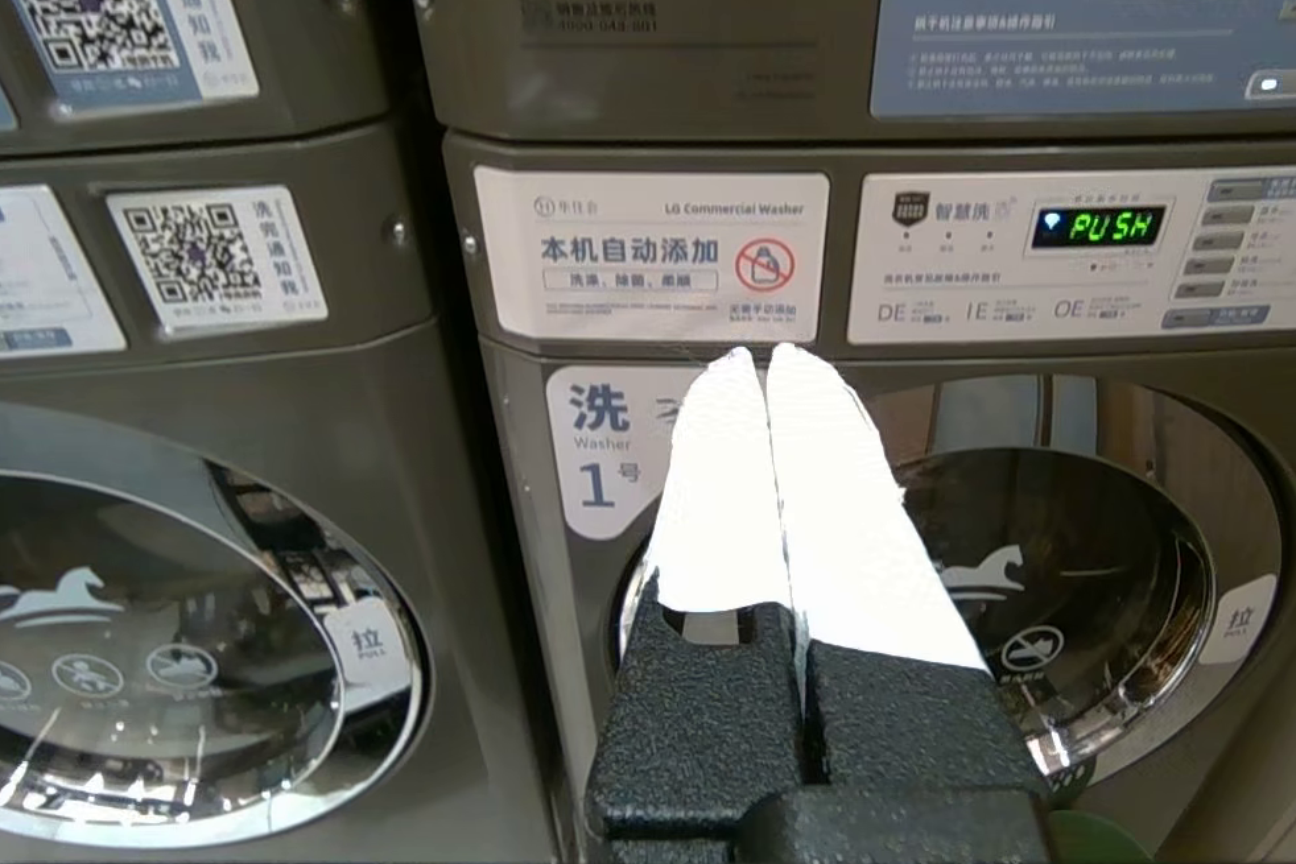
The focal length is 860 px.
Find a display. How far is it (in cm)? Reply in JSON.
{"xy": [1085, 224], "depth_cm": 45.6}
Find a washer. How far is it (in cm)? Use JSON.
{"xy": [181, 669], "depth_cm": 69.6}
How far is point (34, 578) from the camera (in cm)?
63.1
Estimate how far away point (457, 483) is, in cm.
62.5
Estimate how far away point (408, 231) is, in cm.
51.1
